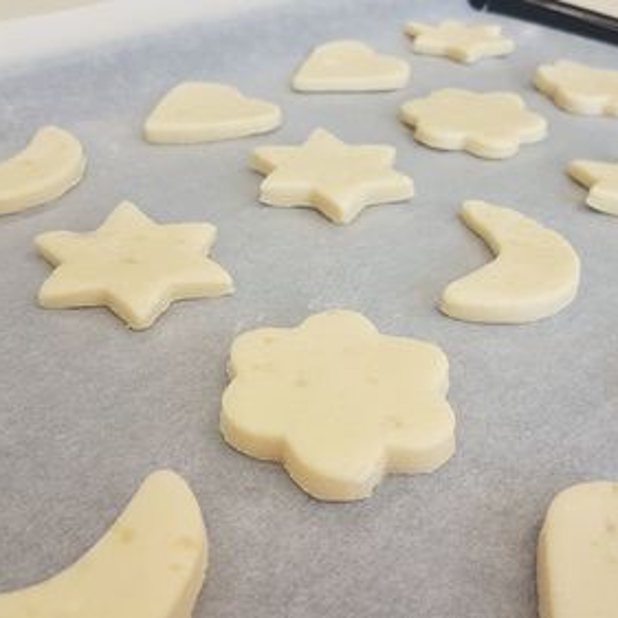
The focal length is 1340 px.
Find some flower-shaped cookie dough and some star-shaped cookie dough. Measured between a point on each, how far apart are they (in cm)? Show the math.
Flower-shaped cookie dough: pixel (339, 403), depth ≈ 33.5 cm
Star-shaped cookie dough: pixel (130, 267), depth ≈ 38.3 cm
Offset in the image plane ≈ 7.0 cm
Depth offset = 38.3 - 33.5 = 4.8 cm
Total distance = √(offset in the image plane² + depth offset²) = √(7.0² + 4.8²) = 8.5 cm
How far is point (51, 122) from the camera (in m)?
0.465
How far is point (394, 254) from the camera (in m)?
0.412
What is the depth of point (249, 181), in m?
0.447
